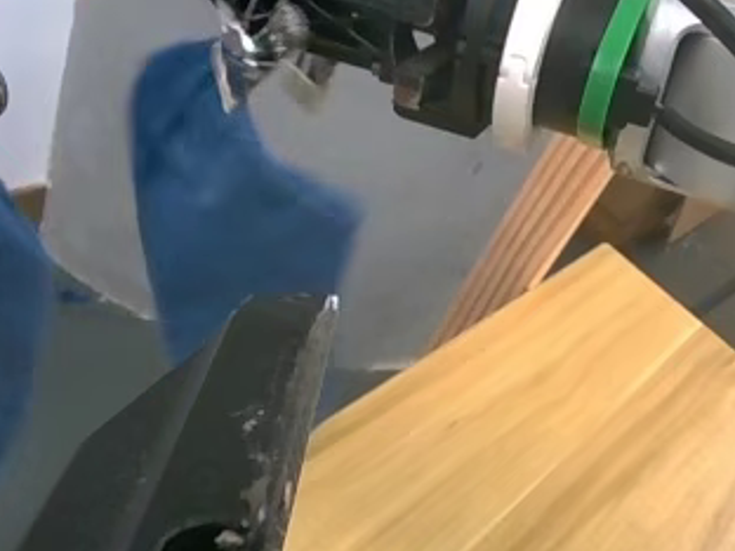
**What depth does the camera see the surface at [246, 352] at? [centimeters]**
8.1 centimeters

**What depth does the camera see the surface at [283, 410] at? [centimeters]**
7.4 centimeters

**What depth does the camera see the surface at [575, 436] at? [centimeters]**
56.0 centimeters

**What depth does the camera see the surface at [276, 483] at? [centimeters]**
6.7 centimeters

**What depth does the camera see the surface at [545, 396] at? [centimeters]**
58.4 centimeters

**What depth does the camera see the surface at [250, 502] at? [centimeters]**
6.4 centimeters

